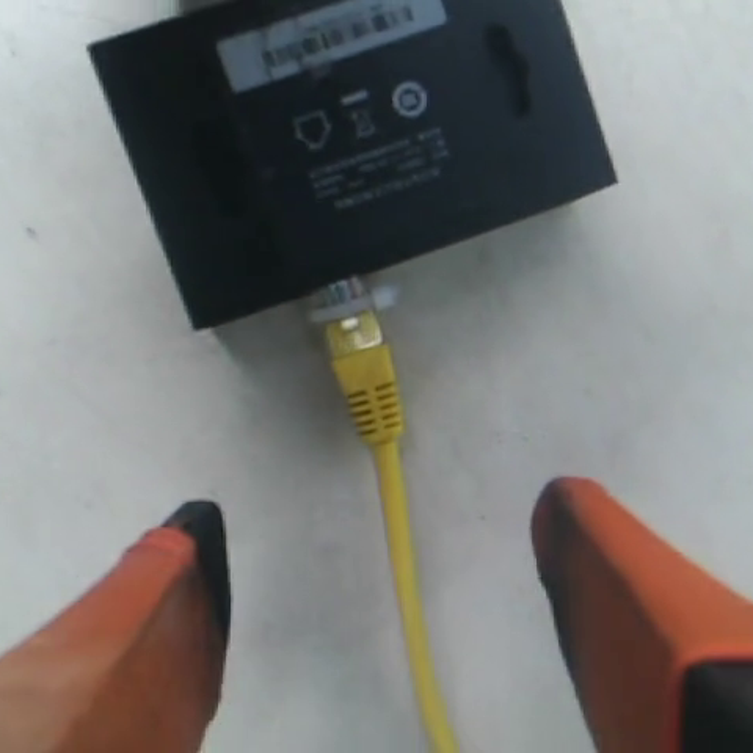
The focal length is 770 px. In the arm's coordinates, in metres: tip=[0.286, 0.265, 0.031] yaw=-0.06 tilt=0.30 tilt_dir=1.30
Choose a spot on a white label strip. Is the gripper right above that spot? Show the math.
White label strip: pixel (344, 30)
Spot straight below the gripper: (371, 487)
Offset right in the image ≈ -0.008 m
Offset up in the image ≈ 0.089 m
Image right, in the arm's axes = (cos(yaw), sin(yaw)) = (cos(-0.06), sin(-0.06)) = (0.998, -0.060)
Image up, in the arm's axes = (-sin(yaw), cos(yaw)) = (0.060, 0.998)
Move = offset right · image right + offset up · image up = -0.008 · (0.998, -0.060) + 0.089 · (0.060, 0.998) = (-0.003, 0.089) m
Target = tip + move = (0.286, 0.265) + (-0.003, 0.089) = (0.283, 0.354) m
Distance to move = √((-0.003)² + 0.089²) = 0.089 m
Lined up (within 0.02 m)? 0.089 ≥ 0.02, so no
